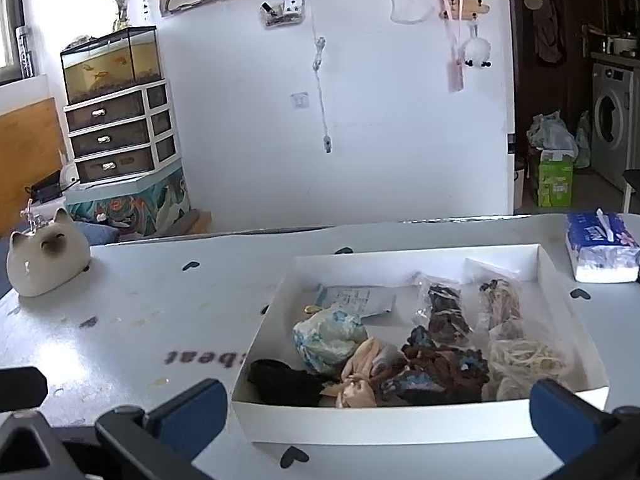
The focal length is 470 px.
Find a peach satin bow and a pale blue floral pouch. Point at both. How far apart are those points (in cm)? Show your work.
Peach satin bow: pixel (365, 377), depth ≈ 41.7 cm
Pale blue floral pouch: pixel (328, 333), depth ≈ 45.6 cm
Difference in the image plane ≈ 5.2 cm
Depth difference = 45.6 - 41.7 = 3.9 cm
Straight-line distance = sqrt(difference in the image plane^2 + depth difference^2) = sqrt(5.2^2 + 3.9^2) = 6.5 cm
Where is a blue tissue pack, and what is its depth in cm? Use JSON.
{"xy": [601, 245], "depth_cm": 54.4}
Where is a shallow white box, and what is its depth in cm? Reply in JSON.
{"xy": [409, 424], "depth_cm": 35.8}
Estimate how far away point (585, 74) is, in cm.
310.7
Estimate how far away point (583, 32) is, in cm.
297.7
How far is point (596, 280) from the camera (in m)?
0.56
